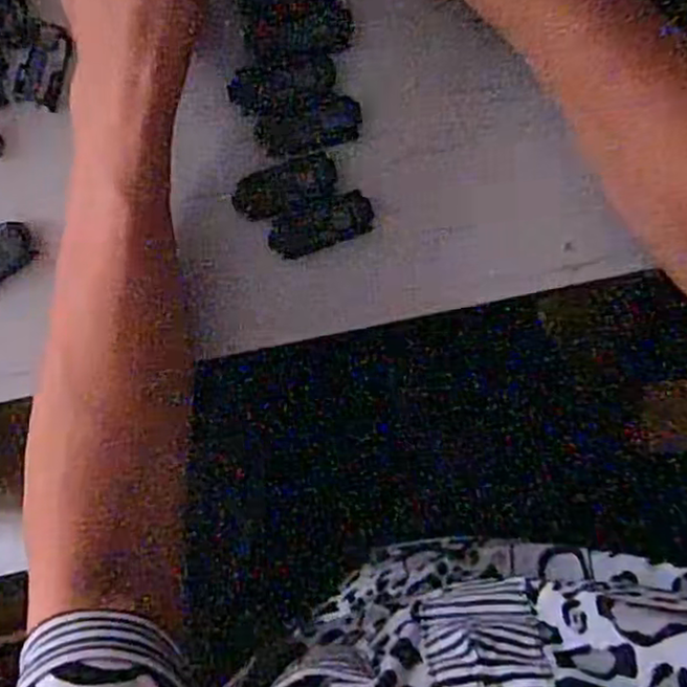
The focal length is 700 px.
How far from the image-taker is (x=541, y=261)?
1.171 feet

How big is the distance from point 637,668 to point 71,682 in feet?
0.634

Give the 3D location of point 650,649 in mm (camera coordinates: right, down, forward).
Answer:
(101, 101, 258)

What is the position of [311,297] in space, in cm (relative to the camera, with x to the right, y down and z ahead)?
(-1.8, -2.4, 34.9)

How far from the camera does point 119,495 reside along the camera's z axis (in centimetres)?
27.8

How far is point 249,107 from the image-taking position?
12.88 inches

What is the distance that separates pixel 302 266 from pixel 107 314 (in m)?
0.106

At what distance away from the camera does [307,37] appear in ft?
1.059

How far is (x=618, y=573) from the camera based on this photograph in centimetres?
35.1

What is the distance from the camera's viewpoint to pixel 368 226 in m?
0.347

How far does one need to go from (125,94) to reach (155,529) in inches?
6.95

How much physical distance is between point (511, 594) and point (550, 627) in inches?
0.90

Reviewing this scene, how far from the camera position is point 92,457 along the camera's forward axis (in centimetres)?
27.4

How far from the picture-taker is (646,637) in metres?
0.260

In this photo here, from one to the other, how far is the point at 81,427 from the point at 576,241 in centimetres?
24.6

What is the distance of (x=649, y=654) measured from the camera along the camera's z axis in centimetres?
25.8

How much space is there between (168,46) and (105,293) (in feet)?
0.343

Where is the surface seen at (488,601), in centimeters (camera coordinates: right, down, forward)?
(5.7, 10.3, 30.4)
